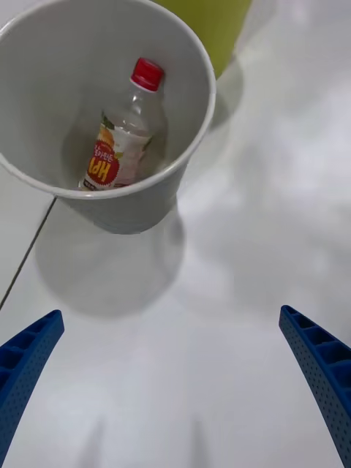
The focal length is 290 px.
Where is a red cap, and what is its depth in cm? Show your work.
Location: (145, 74)
Opposite edges: (134, 68), (160, 81)
Size in pixels = sqrt((160 - 134)**2 + (81 - 68)**2) = 29 px
Real size ~ 3.0 cm
Depth = focal length * real size / size in pixels = 290 * 3.0 / 29 = 30.0 cm
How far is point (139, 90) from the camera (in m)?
0.318
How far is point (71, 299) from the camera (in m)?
0.423
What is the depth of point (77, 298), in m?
0.424
